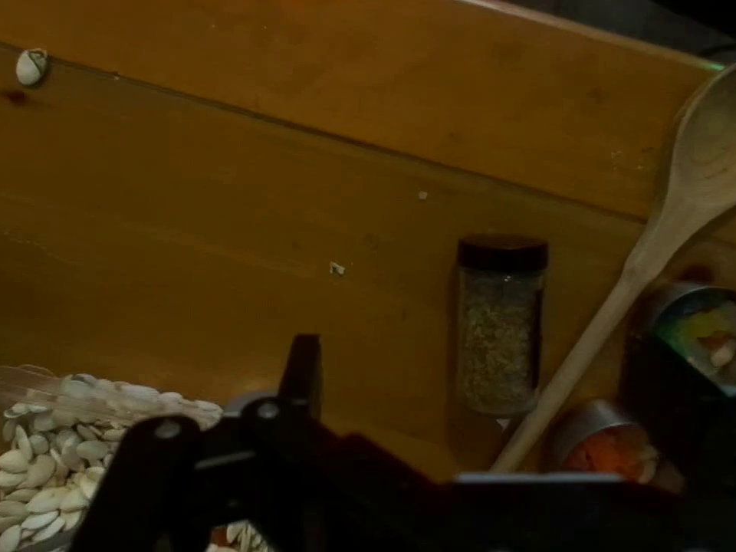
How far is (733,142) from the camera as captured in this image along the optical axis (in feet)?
0.92

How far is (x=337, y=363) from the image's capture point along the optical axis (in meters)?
0.32

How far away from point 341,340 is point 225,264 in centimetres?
7.7

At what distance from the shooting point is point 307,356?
139mm

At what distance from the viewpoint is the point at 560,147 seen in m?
0.29

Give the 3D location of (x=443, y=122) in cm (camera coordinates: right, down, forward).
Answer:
(3.9, -7.9, 29.0)

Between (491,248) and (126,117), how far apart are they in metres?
0.20

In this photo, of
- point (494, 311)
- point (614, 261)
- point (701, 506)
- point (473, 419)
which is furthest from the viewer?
point (473, 419)

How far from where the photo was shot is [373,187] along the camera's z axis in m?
0.30

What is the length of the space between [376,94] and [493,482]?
0.23 metres

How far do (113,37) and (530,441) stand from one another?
31.1cm

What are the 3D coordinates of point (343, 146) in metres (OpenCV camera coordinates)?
(-0.013, -0.068, 0.296)

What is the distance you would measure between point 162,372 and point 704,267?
0.31 metres

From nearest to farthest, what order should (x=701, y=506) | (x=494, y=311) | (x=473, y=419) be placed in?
(x=701, y=506) < (x=494, y=311) < (x=473, y=419)

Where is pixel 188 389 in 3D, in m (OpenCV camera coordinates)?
(-0.105, 0.067, 0.329)

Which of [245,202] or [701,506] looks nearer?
[701,506]

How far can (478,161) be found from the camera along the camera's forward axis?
293 millimetres

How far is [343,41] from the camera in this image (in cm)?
28.5

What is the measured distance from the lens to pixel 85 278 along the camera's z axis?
1.046ft

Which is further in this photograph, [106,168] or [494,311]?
[106,168]

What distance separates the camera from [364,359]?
31.9cm

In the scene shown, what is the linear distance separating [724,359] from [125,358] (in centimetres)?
33.3
